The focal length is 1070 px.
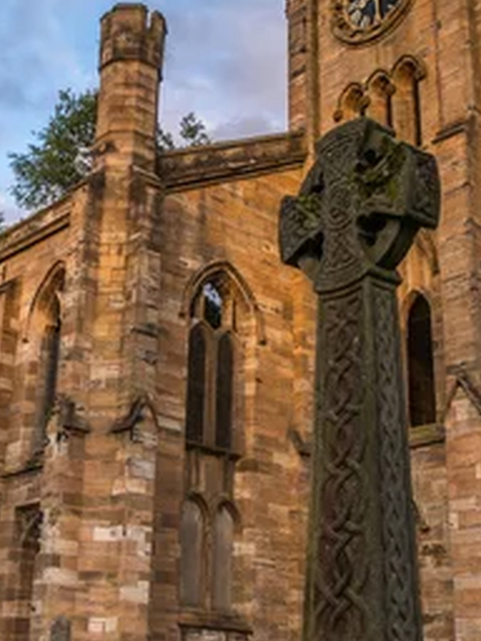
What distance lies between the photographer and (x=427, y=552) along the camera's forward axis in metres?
21.2

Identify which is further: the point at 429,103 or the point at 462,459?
the point at 429,103

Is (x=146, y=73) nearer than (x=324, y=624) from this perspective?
No

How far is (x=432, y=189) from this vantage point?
24.5 ft

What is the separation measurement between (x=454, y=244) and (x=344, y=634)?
55.5 feet

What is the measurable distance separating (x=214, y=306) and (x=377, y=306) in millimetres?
17136

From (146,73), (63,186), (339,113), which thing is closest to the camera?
(146,73)

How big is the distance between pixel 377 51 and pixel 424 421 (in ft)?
32.5

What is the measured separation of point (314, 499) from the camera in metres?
7.11

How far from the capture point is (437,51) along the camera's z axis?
2544cm

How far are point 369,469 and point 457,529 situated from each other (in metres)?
14.3

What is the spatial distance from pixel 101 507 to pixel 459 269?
8788 mm

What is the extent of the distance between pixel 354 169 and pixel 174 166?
623 inches

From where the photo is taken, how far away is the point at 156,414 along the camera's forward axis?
20678 mm

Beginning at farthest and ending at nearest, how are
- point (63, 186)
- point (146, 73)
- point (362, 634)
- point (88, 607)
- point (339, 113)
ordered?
point (63, 186)
point (339, 113)
point (146, 73)
point (88, 607)
point (362, 634)

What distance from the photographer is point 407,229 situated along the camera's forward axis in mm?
7313

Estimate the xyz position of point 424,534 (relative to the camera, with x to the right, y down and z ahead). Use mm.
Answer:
(3569, 4153, 21326)

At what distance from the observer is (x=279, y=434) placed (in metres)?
23.6

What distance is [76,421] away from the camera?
1987 centimetres

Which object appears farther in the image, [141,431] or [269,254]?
[269,254]

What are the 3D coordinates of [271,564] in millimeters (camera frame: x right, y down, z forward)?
(633, 5024, 22475)

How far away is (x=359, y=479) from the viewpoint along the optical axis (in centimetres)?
685

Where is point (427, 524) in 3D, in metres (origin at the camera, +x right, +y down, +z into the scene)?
(3.64, 3.98, 21.43)
